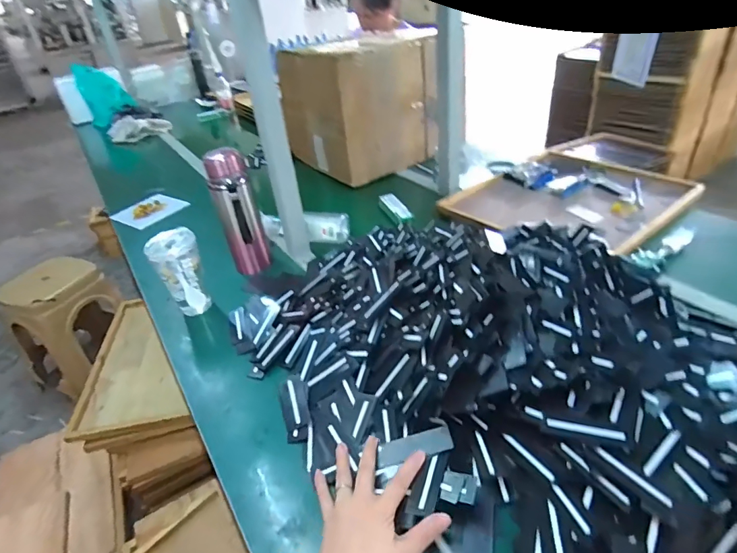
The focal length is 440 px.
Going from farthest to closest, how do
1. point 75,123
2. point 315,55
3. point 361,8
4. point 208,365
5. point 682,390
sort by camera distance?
point 75,123, point 361,8, point 315,55, point 208,365, point 682,390

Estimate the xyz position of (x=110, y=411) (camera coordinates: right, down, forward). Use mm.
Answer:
(-616, 323, 1037)

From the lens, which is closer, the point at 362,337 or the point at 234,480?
the point at 234,480

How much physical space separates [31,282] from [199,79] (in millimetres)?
1434

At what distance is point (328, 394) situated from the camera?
0.620 meters

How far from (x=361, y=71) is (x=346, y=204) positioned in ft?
1.169

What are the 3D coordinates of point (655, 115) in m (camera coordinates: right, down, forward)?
(1.486, -0.833, 2.286)

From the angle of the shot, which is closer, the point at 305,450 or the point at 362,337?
the point at 305,450

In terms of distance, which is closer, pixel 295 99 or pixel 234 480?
pixel 234 480

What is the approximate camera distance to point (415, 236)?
2.846 feet

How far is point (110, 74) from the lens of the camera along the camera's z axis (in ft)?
6.711

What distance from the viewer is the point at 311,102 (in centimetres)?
117.3

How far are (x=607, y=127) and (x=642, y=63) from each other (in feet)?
6.964

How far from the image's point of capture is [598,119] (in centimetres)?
247.8

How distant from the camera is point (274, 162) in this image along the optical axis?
0.843 meters

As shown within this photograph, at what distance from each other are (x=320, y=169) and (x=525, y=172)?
1.861 feet

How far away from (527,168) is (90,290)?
1.489 meters

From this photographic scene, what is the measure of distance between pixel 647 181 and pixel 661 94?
5.063 ft

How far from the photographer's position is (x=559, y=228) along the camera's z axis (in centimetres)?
77.7

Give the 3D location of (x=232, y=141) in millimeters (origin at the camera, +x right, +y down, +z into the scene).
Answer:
(-657, -649, 2104)

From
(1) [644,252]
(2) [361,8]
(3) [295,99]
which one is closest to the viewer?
(1) [644,252]

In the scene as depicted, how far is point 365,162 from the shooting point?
1.193 metres

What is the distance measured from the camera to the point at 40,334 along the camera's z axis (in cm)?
145.6
